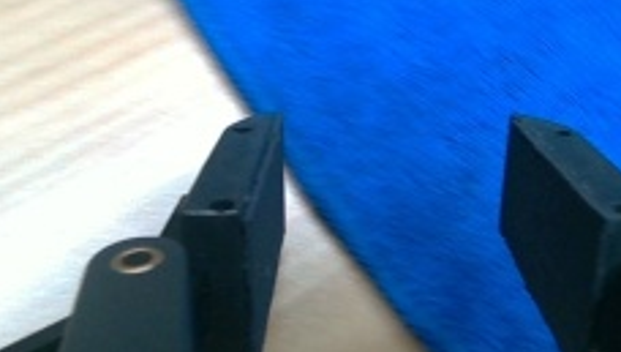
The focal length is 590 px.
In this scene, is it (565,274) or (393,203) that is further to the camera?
(393,203)

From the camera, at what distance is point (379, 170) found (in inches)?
6.00

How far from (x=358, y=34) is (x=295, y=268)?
69 mm

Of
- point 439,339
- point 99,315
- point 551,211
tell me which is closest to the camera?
point 99,315

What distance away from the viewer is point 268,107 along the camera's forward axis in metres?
0.156

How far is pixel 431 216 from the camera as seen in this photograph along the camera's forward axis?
149mm

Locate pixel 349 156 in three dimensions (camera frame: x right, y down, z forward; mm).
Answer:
(10, -5, 153)

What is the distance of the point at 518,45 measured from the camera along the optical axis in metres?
0.174

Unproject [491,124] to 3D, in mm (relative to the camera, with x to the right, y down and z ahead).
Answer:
(50, -14, 162)

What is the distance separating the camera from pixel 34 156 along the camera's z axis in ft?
0.448

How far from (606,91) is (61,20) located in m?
0.156

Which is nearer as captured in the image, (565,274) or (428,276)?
(565,274)

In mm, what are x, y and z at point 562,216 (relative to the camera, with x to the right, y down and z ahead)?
(35, 6, 82)

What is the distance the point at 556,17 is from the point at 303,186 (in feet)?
0.330

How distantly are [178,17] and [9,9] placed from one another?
0.043 meters

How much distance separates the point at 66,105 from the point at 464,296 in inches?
4.15

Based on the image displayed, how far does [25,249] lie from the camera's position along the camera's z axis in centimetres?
12.8

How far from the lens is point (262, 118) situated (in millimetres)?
106

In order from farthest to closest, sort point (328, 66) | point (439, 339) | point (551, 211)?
point (328, 66)
point (439, 339)
point (551, 211)

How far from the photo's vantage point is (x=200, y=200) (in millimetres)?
78

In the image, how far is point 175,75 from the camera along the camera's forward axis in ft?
0.505

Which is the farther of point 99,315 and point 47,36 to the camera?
point 47,36
